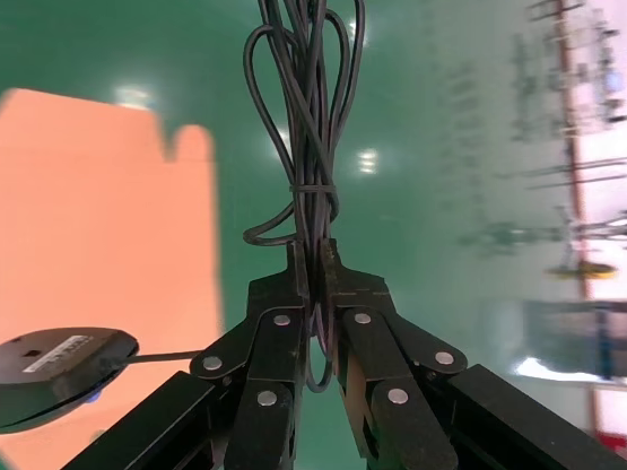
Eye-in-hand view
* **lens-to-spot at column 502, row 393 distance:** 93 mm
* **the spot at column 235, row 115 depth value:** 639 mm
* **depth reading for the spot at column 86, row 133:** 445 mm
* **lens-to-spot at column 257, row 189 distance:** 649 mm
* **how much farther the spot at column 307, row 125 is than the spot at column 262, row 416:** 55 mm
* **the spot at column 480, row 451 camera range:** 93 mm
